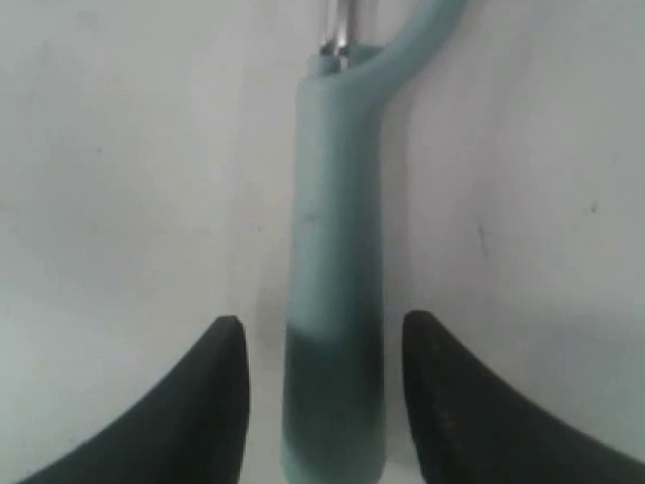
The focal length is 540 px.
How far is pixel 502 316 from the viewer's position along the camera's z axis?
130 millimetres

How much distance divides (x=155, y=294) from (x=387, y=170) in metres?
0.062

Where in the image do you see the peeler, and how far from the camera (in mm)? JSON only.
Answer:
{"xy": [337, 246], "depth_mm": 110}

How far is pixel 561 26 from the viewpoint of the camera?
0.376 feet

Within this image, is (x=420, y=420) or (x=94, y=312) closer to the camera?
(x=420, y=420)

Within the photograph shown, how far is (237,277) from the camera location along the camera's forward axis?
0.421 feet

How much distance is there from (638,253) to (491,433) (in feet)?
0.248

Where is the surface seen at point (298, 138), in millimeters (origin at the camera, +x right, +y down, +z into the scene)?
(-5, -21, 112)

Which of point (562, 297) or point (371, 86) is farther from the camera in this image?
point (562, 297)

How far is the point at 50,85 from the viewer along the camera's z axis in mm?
117

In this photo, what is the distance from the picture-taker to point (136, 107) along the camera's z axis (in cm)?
11.8

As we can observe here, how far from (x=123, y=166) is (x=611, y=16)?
0.110 m

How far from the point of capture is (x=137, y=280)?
0.421 ft

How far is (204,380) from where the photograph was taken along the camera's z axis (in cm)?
9.1

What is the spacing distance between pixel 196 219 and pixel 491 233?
6.7cm

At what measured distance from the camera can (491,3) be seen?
0.371 feet

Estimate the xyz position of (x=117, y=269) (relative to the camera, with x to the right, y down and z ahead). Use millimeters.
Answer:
(-48, 6, 128)
